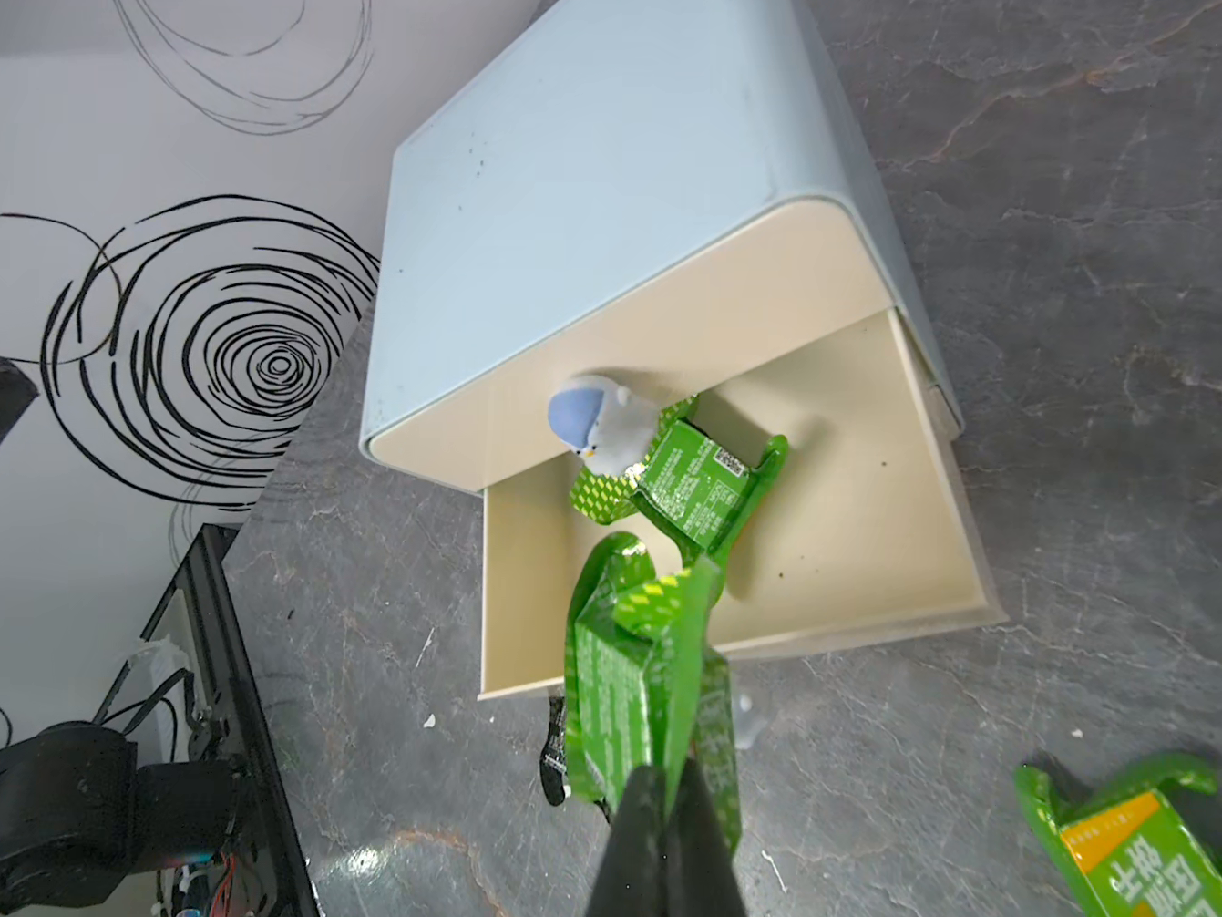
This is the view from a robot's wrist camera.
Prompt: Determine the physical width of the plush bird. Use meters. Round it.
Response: 0.03 metres.

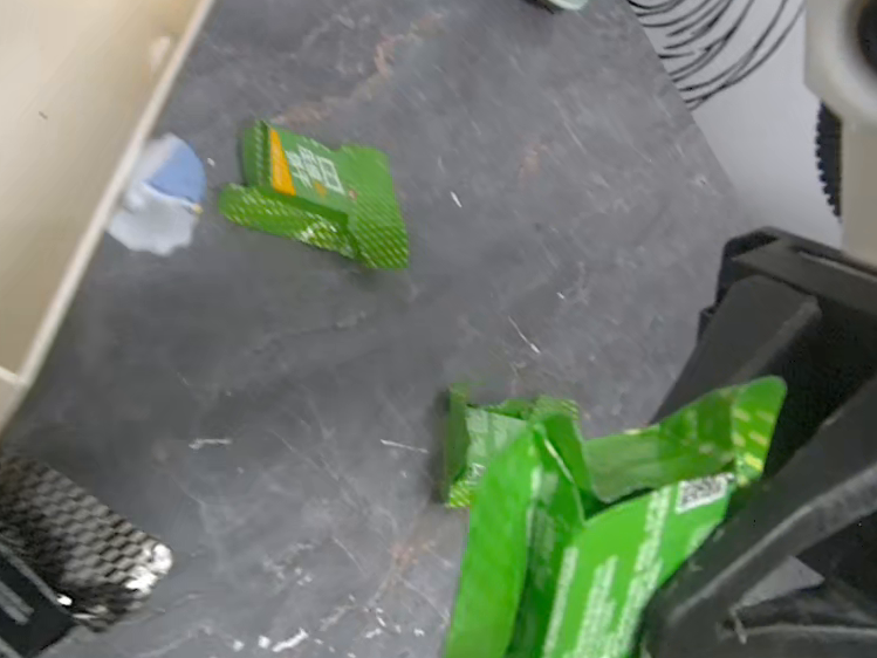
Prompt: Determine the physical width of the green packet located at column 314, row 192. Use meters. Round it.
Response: 0.05 metres.

